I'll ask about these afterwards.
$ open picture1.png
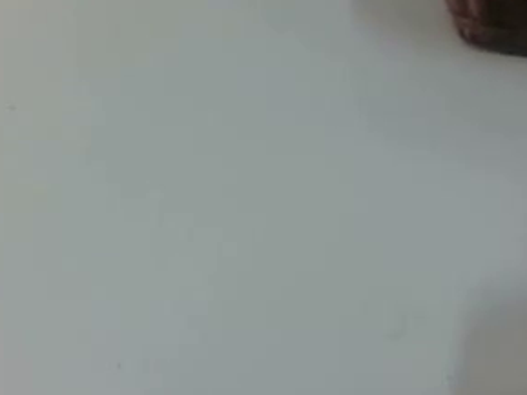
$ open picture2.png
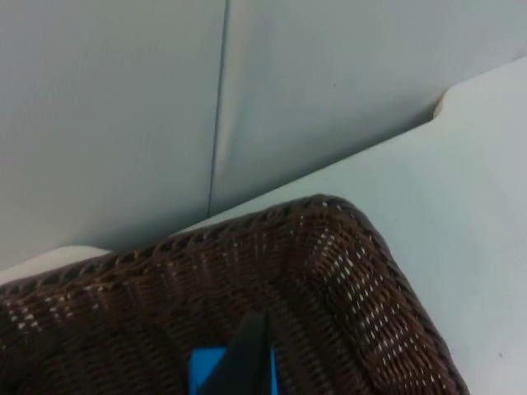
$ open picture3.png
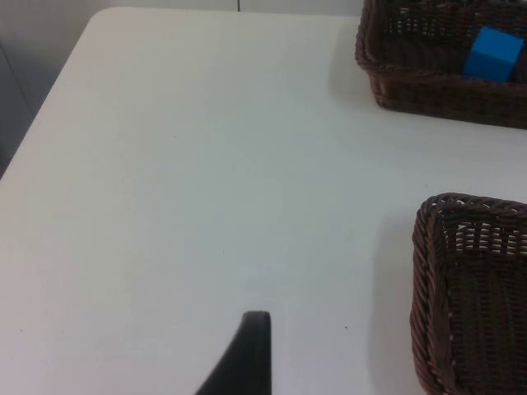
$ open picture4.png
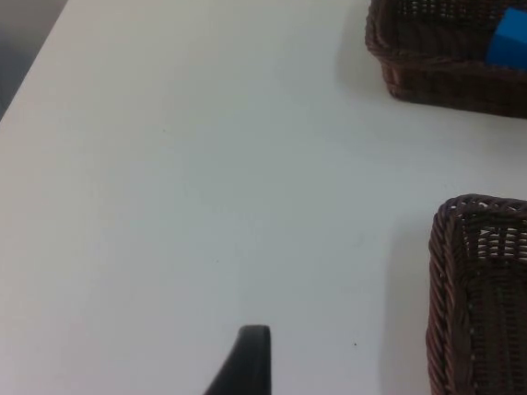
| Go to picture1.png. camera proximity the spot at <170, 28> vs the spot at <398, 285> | the spot at <398, 285> |
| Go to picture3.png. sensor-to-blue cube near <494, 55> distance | 56.4 centimeters |
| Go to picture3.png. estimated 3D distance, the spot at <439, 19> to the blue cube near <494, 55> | 12.4 centimeters |
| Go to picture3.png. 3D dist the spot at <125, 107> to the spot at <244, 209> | 21.7 centimeters |
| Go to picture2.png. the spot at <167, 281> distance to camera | 34.8 centimeters |
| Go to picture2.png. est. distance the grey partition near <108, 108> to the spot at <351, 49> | 19.2 centimeters |
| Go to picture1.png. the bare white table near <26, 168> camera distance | 54.6 centimeters |
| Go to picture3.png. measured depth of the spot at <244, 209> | 50.6 centimeters |
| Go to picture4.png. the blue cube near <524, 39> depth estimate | 56.5 centimeters |
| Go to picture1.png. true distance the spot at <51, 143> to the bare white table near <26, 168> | 2.1 centimeters |
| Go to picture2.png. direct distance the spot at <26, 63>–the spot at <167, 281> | 16.5 centimeters |
